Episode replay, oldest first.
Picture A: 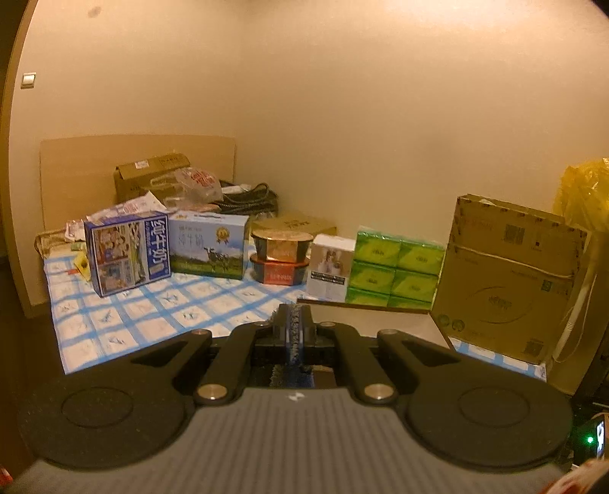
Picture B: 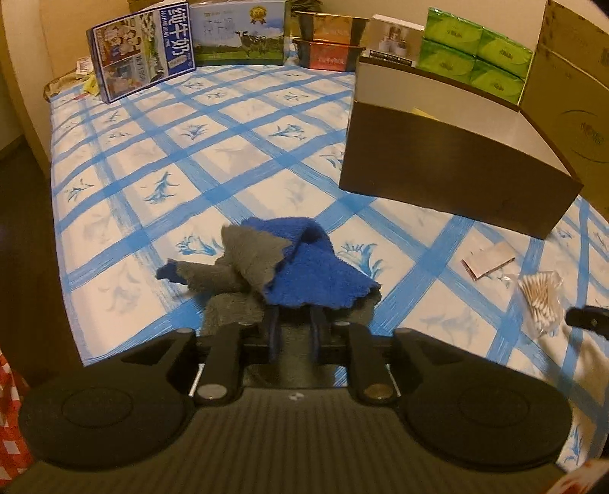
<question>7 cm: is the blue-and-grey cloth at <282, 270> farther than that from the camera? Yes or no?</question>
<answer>yes</answer>
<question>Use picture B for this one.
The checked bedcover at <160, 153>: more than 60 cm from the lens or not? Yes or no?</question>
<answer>no</answer>
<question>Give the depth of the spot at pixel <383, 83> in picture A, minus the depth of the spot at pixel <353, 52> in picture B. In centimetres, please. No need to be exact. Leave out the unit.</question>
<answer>59</answer>
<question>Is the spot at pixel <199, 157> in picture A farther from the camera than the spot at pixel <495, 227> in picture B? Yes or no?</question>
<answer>yes</answer>
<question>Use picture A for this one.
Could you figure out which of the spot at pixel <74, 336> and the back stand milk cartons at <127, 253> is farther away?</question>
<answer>back stand milk cartons at <127, 253></answer>
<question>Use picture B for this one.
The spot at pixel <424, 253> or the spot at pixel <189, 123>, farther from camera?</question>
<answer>spot at pixel <189, 123></answer>
